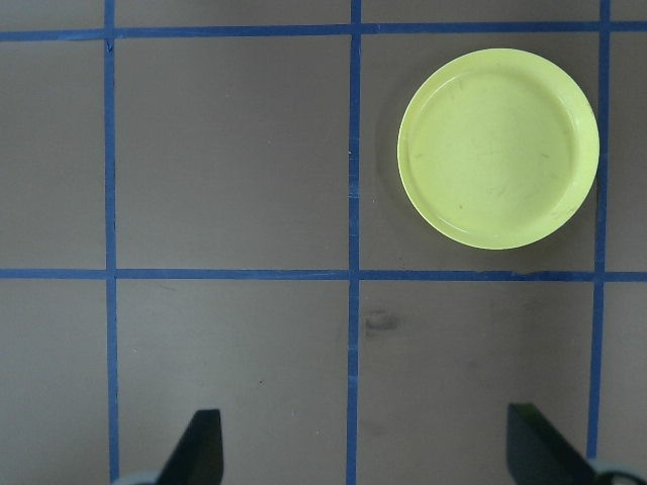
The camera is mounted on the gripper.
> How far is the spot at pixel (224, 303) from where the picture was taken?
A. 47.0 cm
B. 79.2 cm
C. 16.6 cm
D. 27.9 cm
A
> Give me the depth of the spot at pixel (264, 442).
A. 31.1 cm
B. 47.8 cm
B
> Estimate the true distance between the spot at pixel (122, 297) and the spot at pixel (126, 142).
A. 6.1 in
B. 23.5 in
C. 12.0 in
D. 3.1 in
A
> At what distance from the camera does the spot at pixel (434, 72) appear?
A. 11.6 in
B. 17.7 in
B
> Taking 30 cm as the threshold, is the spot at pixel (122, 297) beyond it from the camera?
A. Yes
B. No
A
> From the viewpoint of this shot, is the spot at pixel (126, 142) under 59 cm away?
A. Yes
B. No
A
